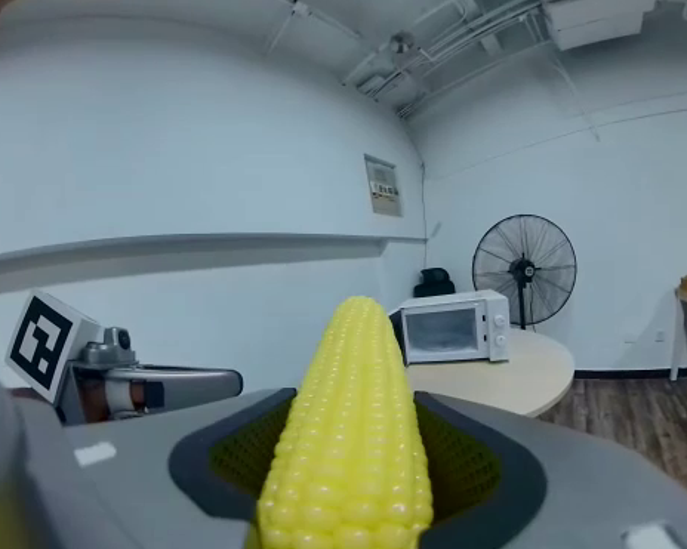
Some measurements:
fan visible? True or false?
true
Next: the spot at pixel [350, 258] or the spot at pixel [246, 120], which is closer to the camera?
the spot at pixel [246, 120]
